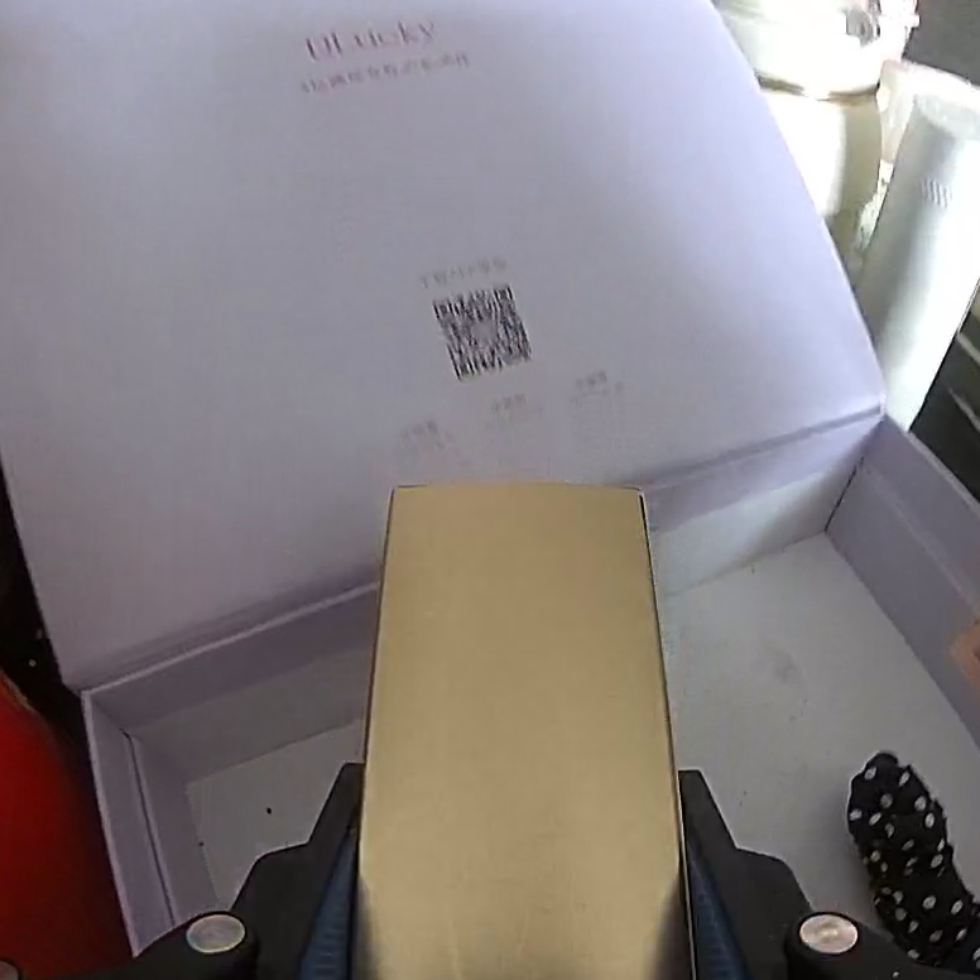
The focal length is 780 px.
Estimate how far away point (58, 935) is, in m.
0.122
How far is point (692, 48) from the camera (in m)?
0.184
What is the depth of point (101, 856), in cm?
14.4
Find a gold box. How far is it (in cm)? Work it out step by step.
Pixel: (524, 805)
Opposite edges: (363, 800), (677, 800)
Apparent span = 677 - 363 = 314 px
Real span ~ 4.3 cm
Depth = focal length * real span / apparent span = 780 * 4.3 / 314 = 10.7 cm
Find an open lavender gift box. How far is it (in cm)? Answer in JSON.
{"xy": [770, 514], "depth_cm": 21.4}
